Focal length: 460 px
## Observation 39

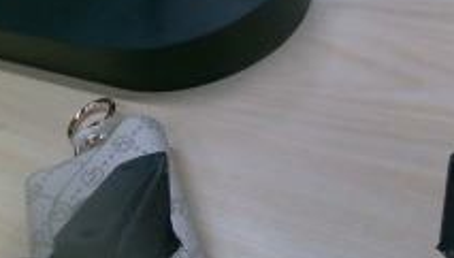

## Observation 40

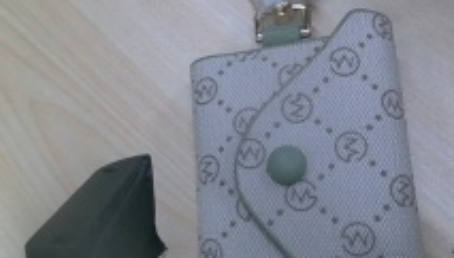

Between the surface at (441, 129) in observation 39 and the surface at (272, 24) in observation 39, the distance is 99 millimeters.
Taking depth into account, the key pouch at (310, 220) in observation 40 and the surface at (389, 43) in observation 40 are 57 millimeters apart.
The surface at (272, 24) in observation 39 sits 239 millimeters from the camera.
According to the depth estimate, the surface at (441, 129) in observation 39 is 189 millimeters from the camera.
